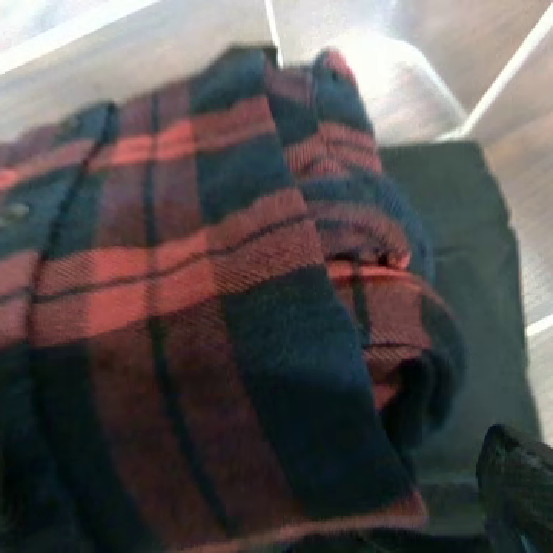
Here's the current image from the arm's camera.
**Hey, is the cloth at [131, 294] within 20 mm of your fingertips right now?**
No

